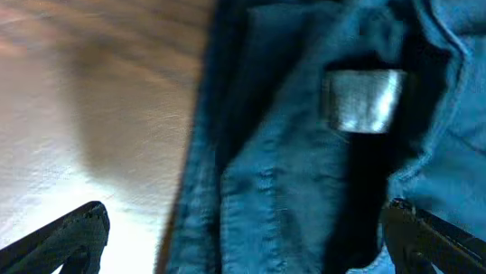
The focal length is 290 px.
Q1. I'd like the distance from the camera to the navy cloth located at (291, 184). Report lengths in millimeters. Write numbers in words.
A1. one hundred eighty millimetres

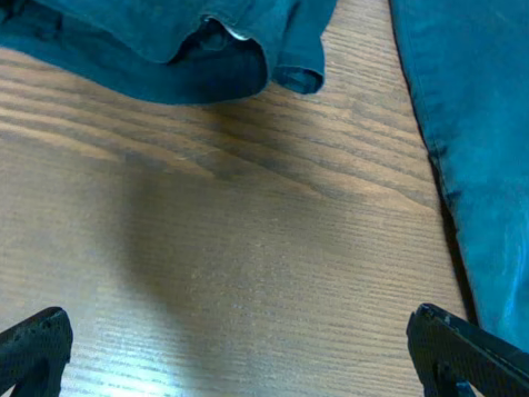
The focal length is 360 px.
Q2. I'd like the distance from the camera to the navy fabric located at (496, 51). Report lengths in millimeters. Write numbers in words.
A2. two hundred eighty-two millimetres

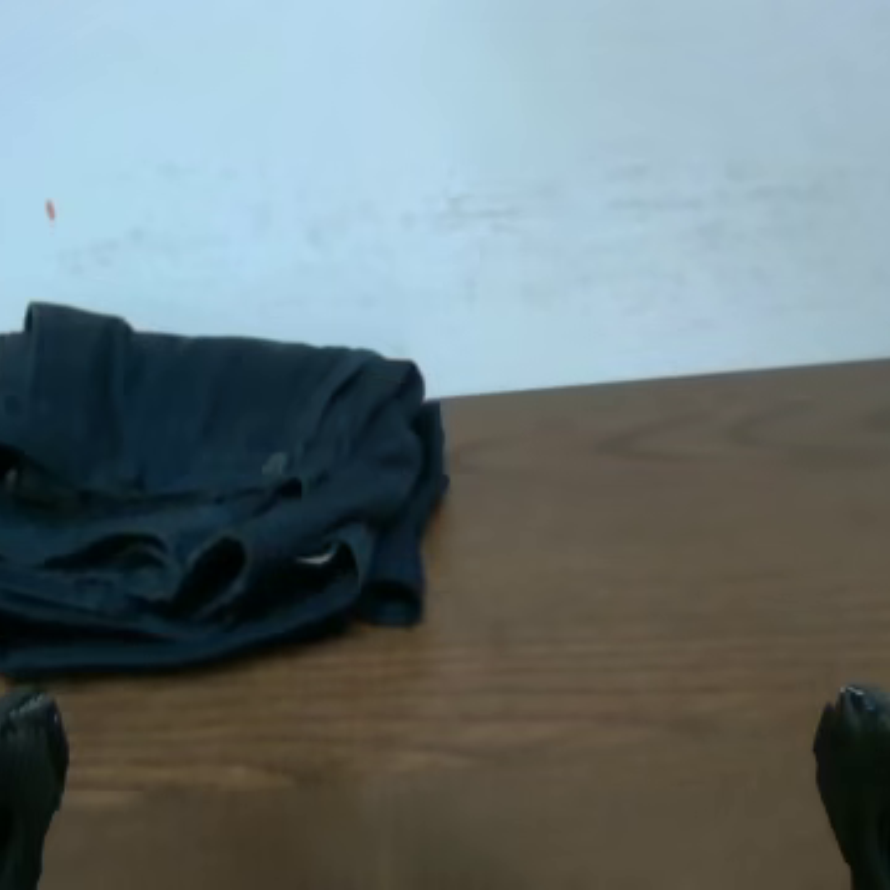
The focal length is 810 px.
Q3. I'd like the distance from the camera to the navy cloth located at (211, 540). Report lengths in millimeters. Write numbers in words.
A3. three hundred thirty-one millimetres

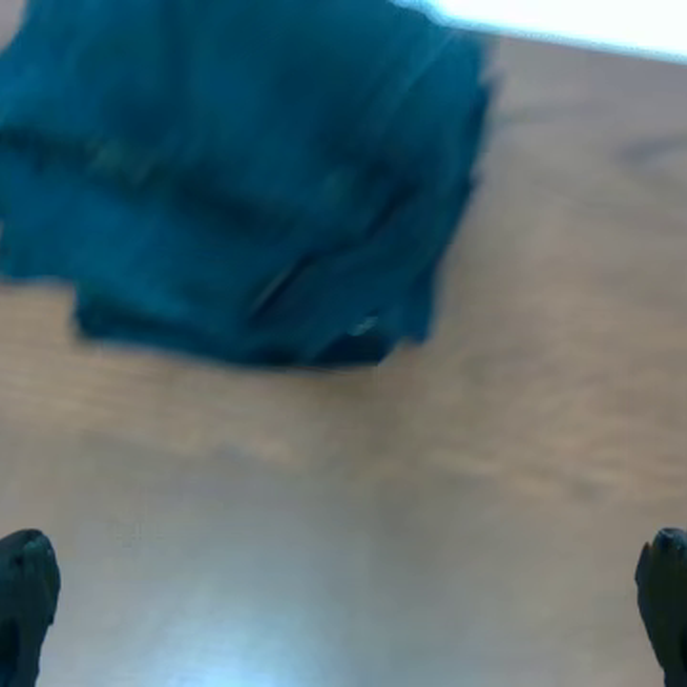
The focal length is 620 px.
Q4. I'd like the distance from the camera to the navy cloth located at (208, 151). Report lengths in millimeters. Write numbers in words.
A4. three hundred sixty-two millimetres

